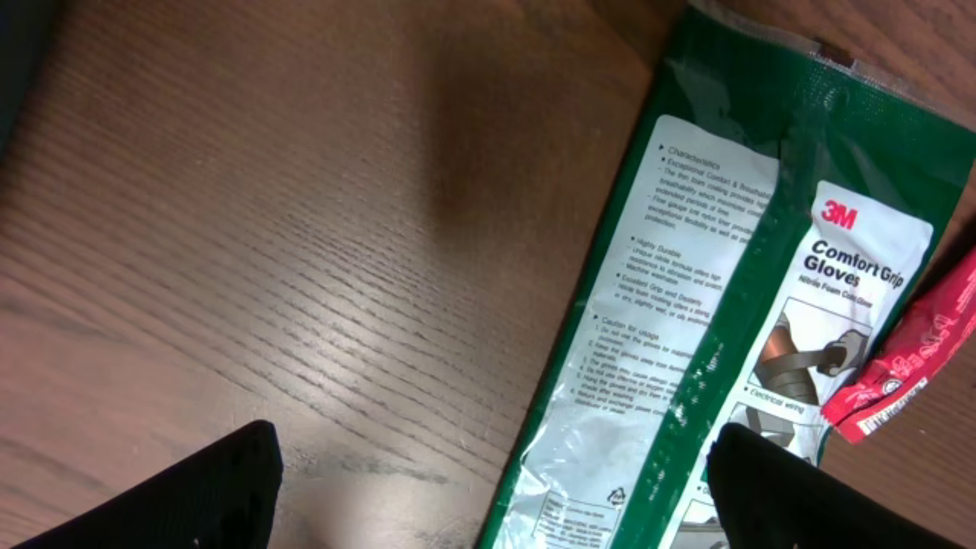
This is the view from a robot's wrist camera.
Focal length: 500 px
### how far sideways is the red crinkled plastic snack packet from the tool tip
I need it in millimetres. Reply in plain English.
182 mm to the right, roughly.

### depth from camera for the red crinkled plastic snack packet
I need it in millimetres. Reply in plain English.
202 mm or so.

